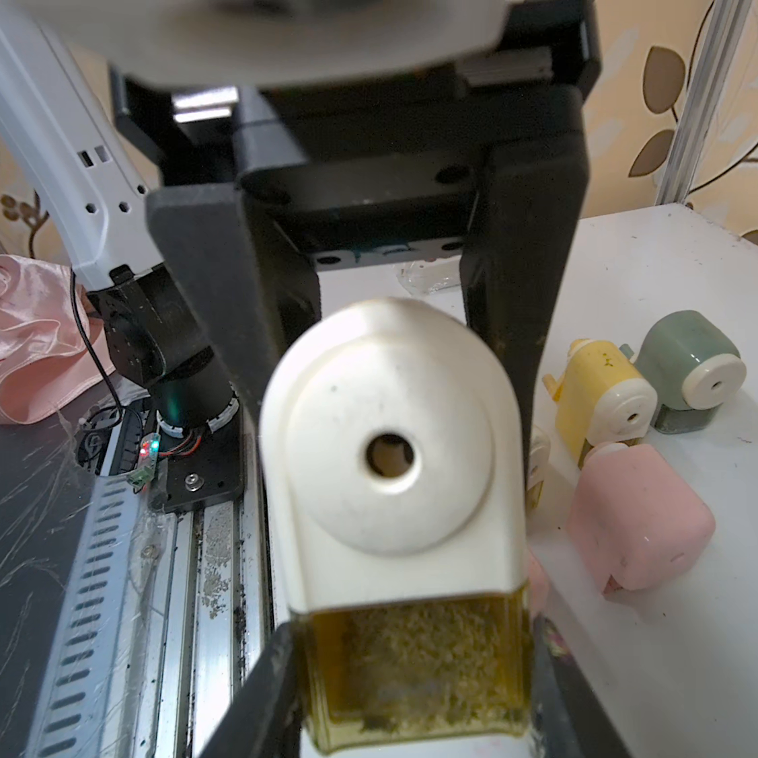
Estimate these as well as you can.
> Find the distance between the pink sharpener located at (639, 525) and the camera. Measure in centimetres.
25.5
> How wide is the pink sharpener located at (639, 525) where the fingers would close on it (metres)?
0.080
